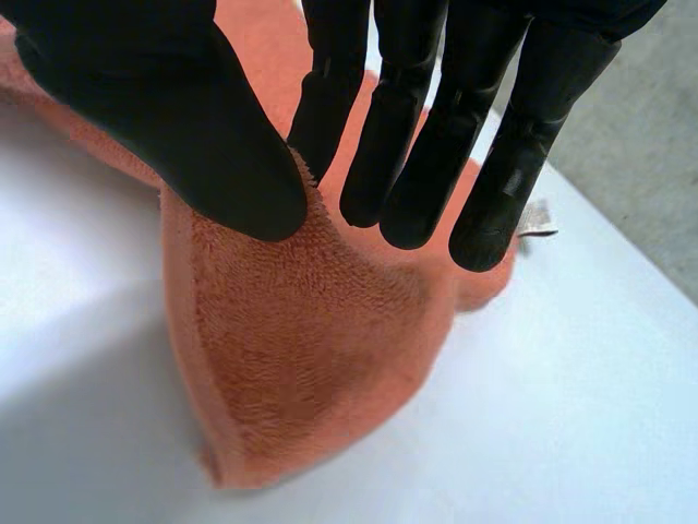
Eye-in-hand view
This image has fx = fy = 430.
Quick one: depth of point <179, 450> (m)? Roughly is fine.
0.14 m.
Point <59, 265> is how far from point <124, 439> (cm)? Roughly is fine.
7 cm.
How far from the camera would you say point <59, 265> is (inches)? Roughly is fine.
6 in.
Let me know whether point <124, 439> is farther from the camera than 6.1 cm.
Yes.
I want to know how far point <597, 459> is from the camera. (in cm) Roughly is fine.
25 cm.
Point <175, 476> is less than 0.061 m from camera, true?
No.
